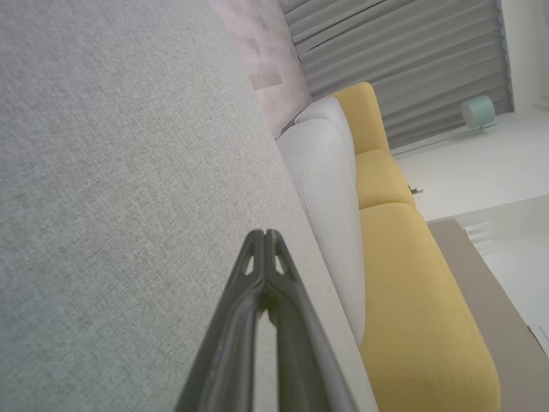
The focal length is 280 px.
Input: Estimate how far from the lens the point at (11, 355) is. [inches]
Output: Roughly 3.9 in.
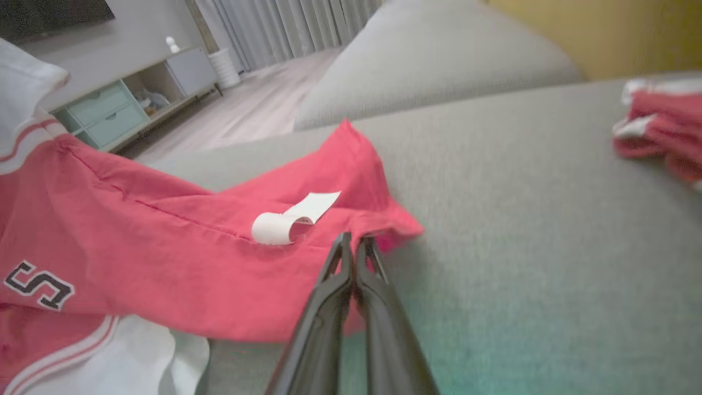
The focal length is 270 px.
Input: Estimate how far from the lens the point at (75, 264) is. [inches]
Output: Roughly 6.8 in.
